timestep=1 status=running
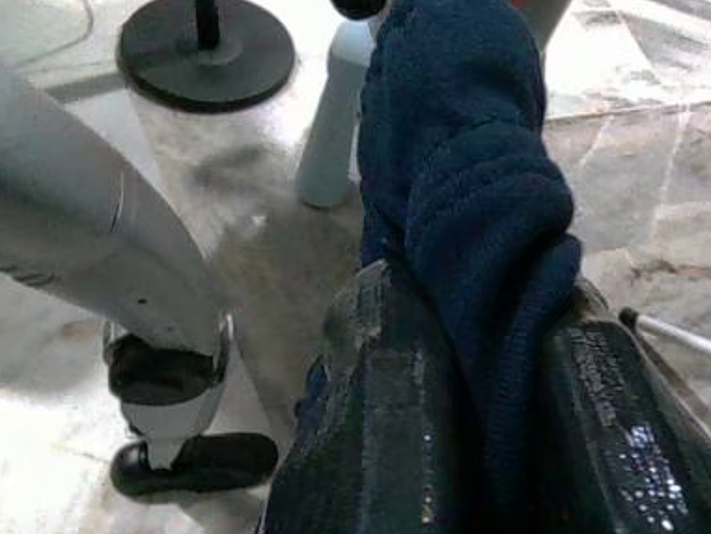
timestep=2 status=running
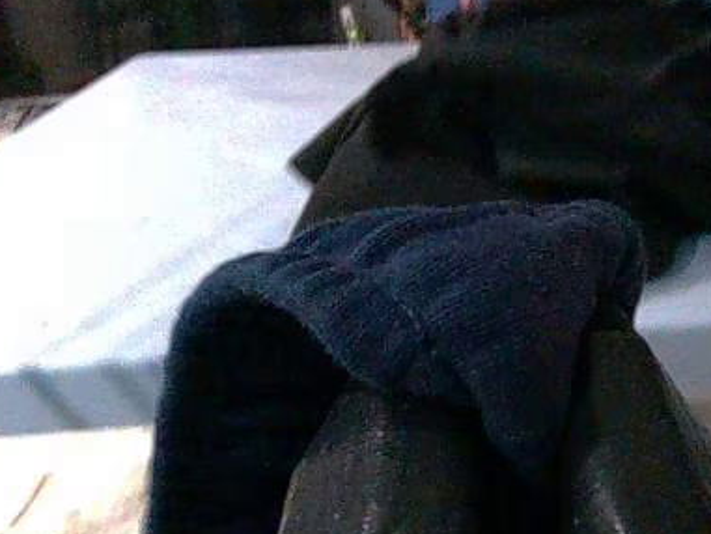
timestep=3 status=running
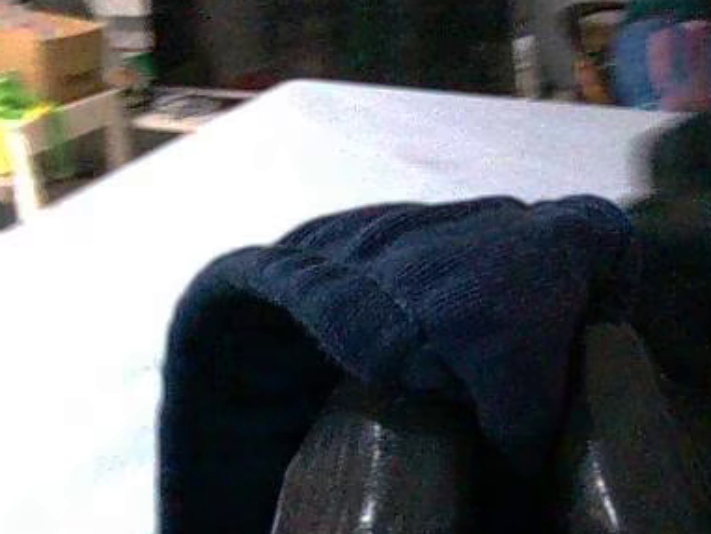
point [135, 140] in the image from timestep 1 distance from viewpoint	1.23 m
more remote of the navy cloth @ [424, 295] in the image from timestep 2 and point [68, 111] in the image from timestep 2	point [68, 111] in the image from timestep 2
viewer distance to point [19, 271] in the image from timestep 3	0.47 m
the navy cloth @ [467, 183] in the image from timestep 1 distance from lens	0.08 m
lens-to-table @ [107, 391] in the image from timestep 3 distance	0.35 m
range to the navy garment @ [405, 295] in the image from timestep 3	0.06 m
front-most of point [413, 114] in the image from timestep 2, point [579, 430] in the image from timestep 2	point [579, 430] in the image from timestep 2
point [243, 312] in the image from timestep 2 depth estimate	0.08 m
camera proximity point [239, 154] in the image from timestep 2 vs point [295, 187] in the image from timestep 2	point [295, 187] in the image from timestep 2
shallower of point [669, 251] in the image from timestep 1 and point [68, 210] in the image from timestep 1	point [68, 210] in the image from timestep 1
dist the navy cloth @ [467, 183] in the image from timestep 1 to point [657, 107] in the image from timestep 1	1.53 m
